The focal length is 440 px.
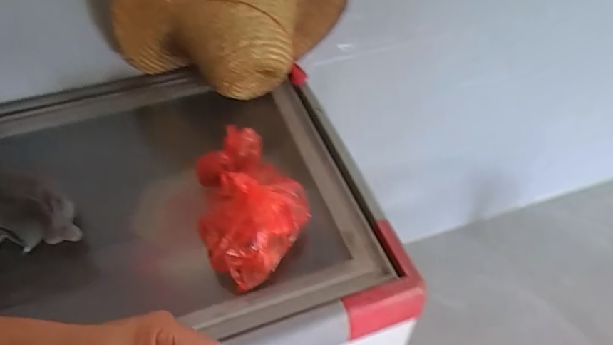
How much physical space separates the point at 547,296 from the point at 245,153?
45.81 inches

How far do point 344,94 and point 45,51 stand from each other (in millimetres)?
629

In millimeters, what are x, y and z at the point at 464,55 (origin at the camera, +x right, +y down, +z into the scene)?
(379, -279, 1044)

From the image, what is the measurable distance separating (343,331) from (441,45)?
2.459 ft

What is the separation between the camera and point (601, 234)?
1411mm

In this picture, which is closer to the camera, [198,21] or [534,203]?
[198,21]

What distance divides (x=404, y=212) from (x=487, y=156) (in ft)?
1.02

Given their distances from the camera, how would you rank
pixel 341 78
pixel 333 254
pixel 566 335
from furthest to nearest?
pixel 566 335 → pixel 341 78 → pixel 333 254

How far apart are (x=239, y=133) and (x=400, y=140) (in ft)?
2.48

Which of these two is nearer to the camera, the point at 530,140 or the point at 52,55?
the point at 52,55

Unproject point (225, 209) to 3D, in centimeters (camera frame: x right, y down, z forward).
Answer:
(-9.2, 4.2, 49.4)

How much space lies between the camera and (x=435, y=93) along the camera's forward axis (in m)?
1.14

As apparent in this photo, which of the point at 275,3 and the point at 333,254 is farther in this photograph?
the point at 275,3

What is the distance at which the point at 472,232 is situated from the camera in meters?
1.43

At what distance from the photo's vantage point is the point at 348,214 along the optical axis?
55.1cm

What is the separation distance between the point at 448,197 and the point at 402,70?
570 mm

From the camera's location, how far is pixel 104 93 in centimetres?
73.6

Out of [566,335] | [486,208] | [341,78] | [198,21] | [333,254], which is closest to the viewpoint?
[333,254]

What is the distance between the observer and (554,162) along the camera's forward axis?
4.687 ft

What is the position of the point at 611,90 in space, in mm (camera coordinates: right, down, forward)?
(864, -231, 1231)

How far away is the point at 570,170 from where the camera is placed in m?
1.46

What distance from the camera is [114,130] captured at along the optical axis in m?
0.74

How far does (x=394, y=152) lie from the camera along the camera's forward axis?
49.89 inches
